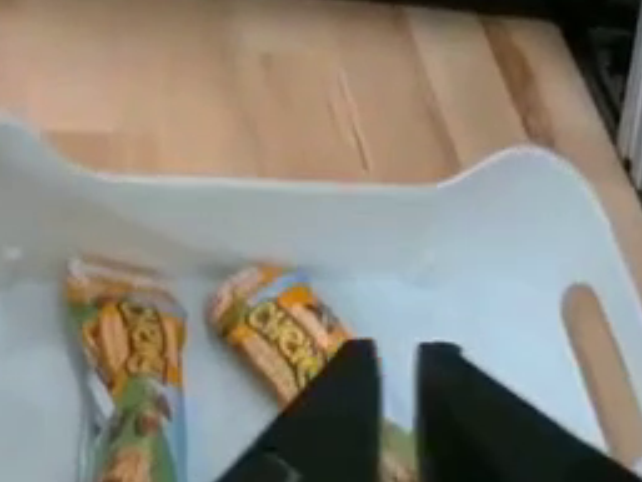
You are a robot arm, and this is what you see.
Between the spot at pixel [568, 448] and the spot at pixel [226, 353], the one that lies farther from the camera is the spot at pixel [226, 353].
Between the spot at pixel [208, 81] and the spot at pixel [580, 325], the one that lies farther from the camera is the spot at pixel [208, 81].
The spot at pixel [206, 315] has a depth from the camera of 264 millimeters.
From where the picture was taken, the spot at pixel [548, 206] is about 256 millimeters away.
The distance from the camera to the spot at pixel [625, 415] is 237 millimeters.
A straight line from the spot at pixel [226, 353] to the spot at pixel [206, 315] would be 14 millimeters long.
Measured in 3D, the distance from the spot at pixel [548, 206] to the spot at pixel [625, 415] is 68 millimeters.
